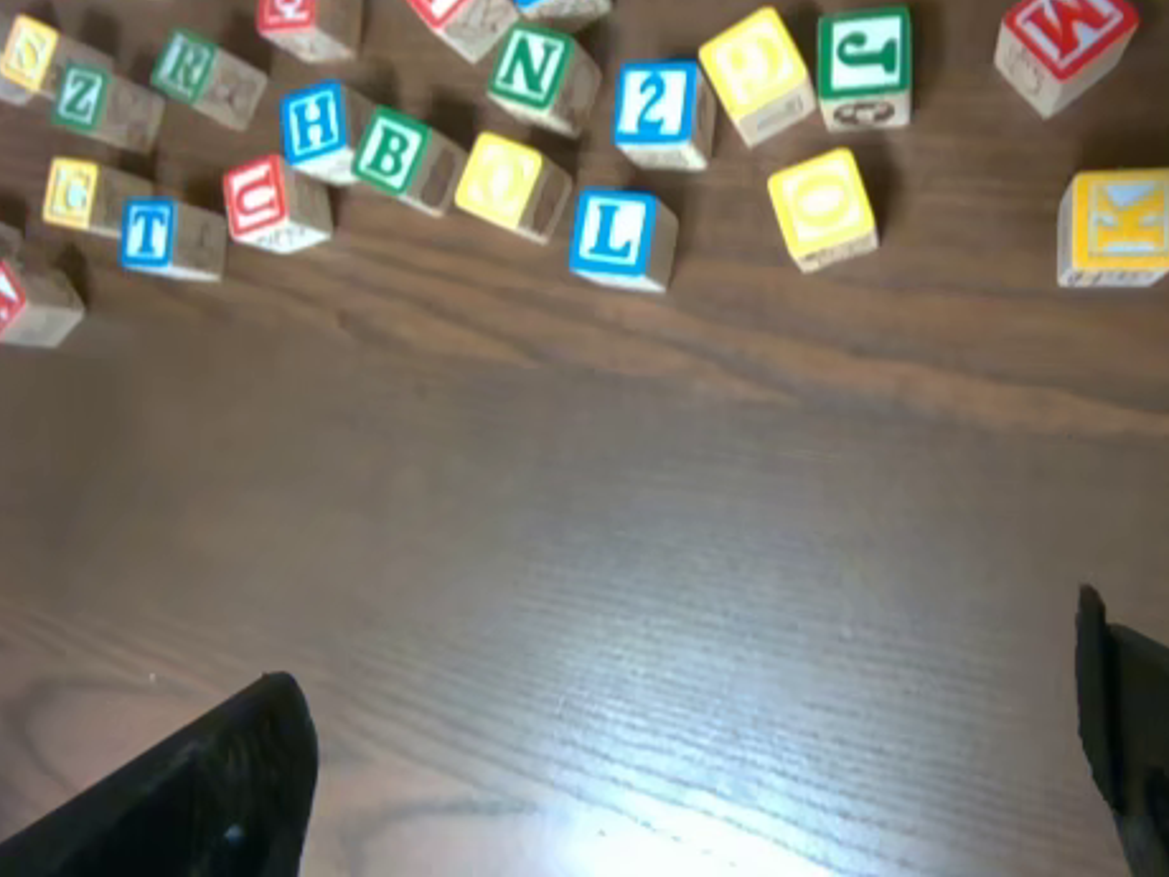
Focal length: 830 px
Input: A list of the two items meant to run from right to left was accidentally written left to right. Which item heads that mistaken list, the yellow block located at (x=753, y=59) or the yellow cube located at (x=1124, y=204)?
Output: the yellow block
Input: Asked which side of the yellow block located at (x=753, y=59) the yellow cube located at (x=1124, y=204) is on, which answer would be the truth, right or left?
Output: right
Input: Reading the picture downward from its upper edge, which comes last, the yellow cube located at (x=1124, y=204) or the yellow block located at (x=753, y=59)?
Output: the yellow cube
